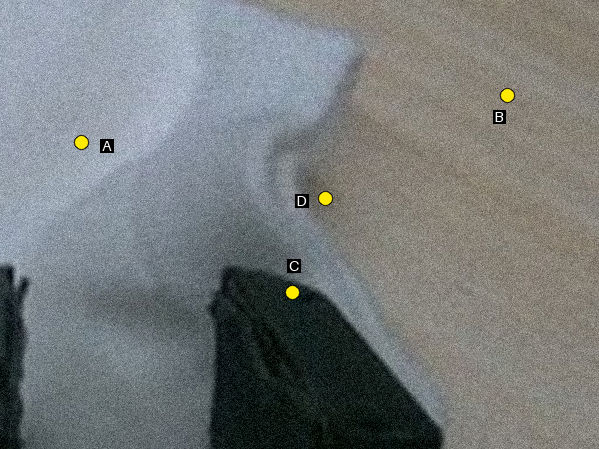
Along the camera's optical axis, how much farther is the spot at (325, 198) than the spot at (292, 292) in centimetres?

4.3

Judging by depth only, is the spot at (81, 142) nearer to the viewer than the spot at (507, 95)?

yes

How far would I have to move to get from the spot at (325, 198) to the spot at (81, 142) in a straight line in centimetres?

3.6

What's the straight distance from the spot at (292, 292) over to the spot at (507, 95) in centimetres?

6.7

